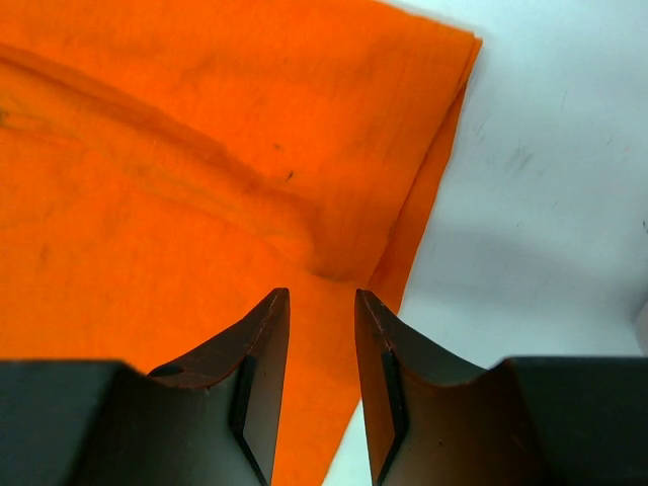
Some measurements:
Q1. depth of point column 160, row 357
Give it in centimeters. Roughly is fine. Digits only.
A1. 21

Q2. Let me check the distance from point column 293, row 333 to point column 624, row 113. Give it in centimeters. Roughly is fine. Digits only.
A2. 17

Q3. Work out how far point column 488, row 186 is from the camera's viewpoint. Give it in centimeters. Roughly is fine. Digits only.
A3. 17

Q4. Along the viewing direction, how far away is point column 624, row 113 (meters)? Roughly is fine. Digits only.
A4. 0.16

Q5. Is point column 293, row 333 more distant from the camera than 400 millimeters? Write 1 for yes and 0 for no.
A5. 0

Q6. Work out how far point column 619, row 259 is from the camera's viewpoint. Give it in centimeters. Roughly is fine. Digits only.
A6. 18

